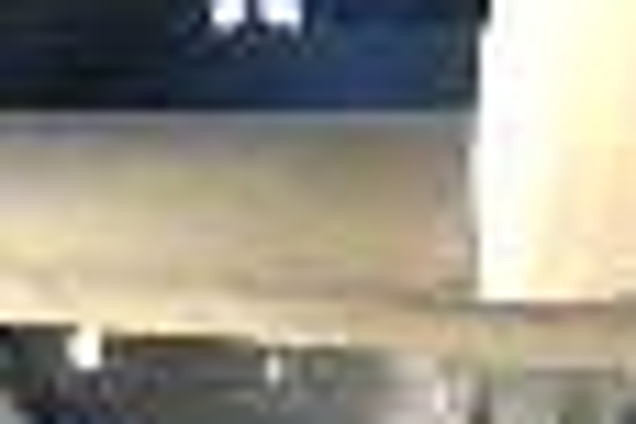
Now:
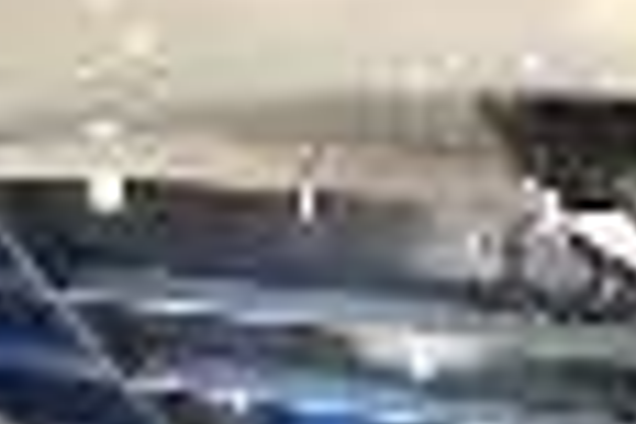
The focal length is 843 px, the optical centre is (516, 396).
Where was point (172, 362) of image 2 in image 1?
out of view
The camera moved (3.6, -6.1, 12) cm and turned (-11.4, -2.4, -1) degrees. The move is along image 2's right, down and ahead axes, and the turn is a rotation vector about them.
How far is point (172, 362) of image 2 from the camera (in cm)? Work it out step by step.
Match in image 1: out of view, so can't triangulate
Depth by eye ≈ 430.2 cm
